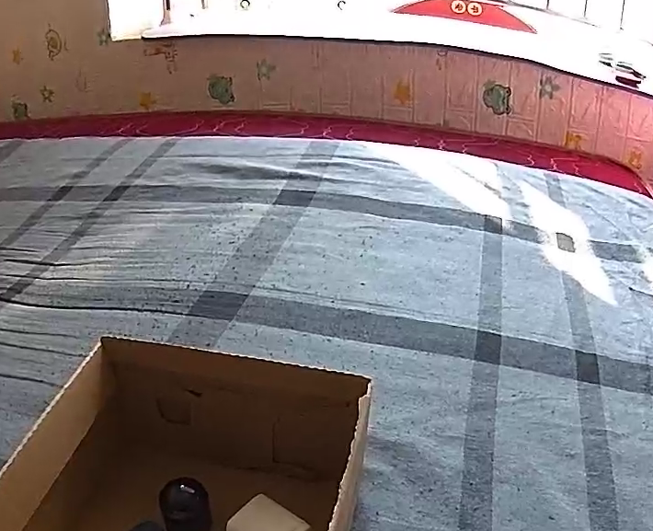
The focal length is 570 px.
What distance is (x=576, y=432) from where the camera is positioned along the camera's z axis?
489mm

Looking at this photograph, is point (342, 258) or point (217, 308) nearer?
point (217, 308)

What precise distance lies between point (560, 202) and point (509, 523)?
2.195 ft

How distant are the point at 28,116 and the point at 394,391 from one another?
1.616 m

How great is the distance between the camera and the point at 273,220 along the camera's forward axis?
33.12 inches

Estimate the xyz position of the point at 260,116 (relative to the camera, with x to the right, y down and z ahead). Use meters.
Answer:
(-0.162, -0.392, 1.430)

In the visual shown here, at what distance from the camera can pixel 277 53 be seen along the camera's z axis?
4.595 feet

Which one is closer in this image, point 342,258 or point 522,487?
point 522,487

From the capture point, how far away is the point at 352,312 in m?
0.647

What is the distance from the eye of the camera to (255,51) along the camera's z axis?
4.620 feet

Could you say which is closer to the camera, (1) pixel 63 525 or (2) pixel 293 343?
(1) pixel 63 525

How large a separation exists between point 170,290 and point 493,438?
418 millimetres

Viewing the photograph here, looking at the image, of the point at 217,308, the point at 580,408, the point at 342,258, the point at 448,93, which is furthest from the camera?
the point at 448,93

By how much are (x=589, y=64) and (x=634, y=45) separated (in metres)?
0.573

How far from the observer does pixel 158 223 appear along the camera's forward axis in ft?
2.763

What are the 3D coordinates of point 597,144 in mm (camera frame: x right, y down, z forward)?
(681, -343, 1317)

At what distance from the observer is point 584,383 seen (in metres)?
0.554

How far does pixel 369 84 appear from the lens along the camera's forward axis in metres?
1.392

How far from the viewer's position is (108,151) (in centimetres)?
109.7

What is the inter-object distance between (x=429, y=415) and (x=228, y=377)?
20.3 centimetres

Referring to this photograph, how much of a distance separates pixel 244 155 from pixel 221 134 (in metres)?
0.289

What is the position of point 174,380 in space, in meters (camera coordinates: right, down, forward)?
(-0.119, 0.087, 0.423)

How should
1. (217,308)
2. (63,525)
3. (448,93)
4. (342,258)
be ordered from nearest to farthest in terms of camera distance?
(63,525)
(217,308)
(342,258)
(448,93)
